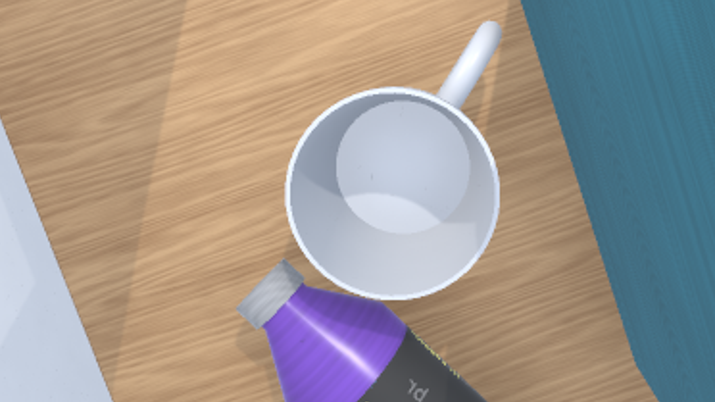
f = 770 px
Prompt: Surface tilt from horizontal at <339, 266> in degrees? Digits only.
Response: 88

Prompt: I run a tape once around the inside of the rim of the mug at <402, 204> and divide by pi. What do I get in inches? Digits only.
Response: 3.1

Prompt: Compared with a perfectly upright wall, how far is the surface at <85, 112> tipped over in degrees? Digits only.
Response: 90

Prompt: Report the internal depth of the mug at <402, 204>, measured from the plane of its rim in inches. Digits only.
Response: 2.9

